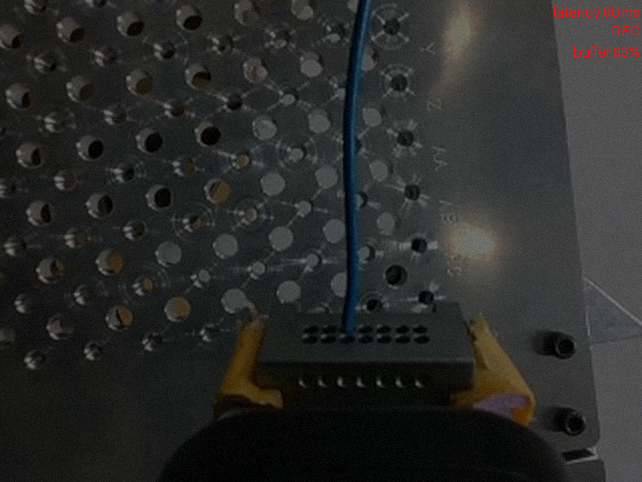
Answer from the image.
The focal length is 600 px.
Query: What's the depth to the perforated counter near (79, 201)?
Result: 21.6 cm
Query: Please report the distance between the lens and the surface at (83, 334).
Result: 21.7 cm
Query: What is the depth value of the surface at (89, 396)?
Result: 21.8 cm
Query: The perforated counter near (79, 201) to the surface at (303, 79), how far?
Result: 8.9 cm
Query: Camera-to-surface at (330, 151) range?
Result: 22.0 cm
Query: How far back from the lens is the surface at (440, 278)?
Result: 22.3 cm
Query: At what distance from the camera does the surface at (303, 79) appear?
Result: 21.9 cm
